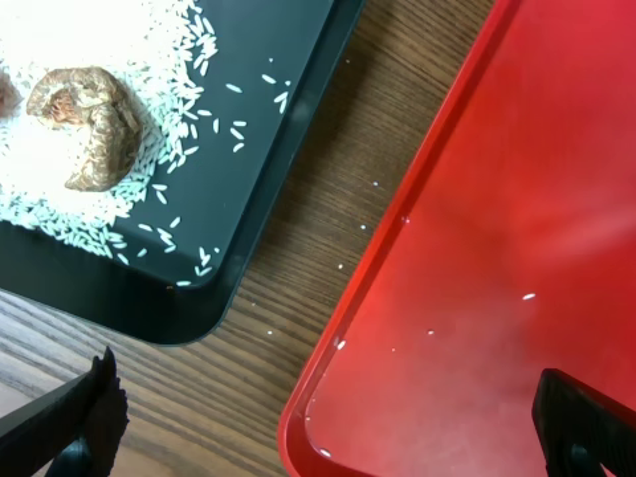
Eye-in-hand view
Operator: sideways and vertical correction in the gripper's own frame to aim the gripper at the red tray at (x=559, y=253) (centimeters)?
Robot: To center the red tray at (x=559, y=253) on the tool axis, the gripper moves 12.2 centimeters to the right and 3.3 centimeters down.
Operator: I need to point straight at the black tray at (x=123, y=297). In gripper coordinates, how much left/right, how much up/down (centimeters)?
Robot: It's 9.0 centimeters to the left and 3.4 centimeters down in the gripper's frame.
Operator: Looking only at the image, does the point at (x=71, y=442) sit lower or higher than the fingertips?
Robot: The point at (x=71, y=442) is lower in the image.
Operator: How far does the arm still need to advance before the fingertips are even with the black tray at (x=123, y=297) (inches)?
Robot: Around 3.5 inches forward.
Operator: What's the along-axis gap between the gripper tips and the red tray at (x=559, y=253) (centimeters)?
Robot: 12.8 centimeters.
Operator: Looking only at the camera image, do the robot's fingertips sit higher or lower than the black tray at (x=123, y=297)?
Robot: The robot's fingertips are lower in the camera image.
